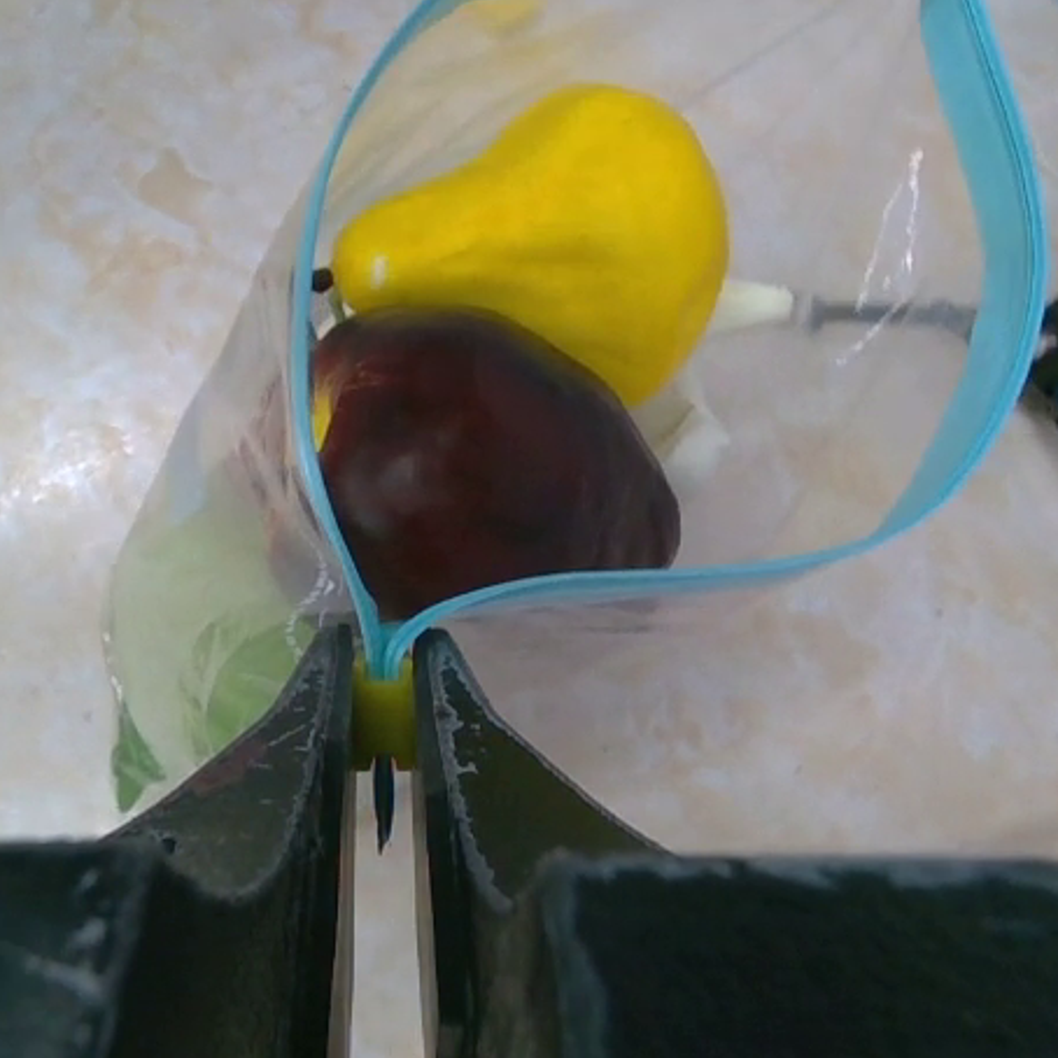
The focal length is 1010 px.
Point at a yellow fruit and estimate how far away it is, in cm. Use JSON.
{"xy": [565, 234], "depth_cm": 20.2}
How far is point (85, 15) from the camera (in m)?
0.481
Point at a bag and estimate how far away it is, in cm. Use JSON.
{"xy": [826, 262], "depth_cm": 46.0}
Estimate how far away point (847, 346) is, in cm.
44.8
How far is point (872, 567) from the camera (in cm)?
41.3
